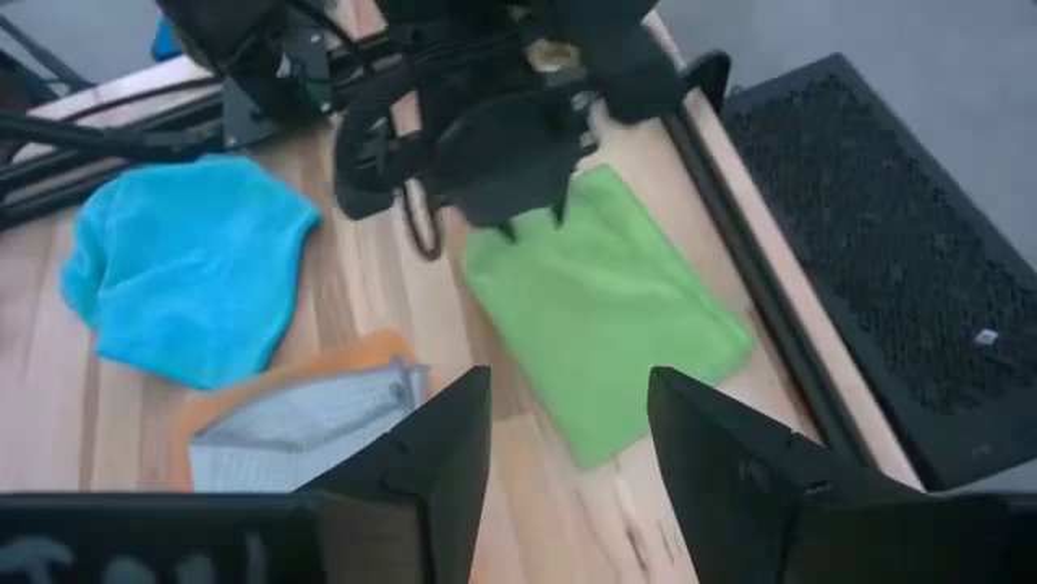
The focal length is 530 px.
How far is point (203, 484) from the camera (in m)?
0.367
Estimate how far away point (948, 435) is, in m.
0.583
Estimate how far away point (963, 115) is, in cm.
135.2
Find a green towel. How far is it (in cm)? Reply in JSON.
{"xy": [592, 294], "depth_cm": 41.9}
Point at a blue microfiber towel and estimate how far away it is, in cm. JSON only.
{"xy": [182, 268], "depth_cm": 50.6}
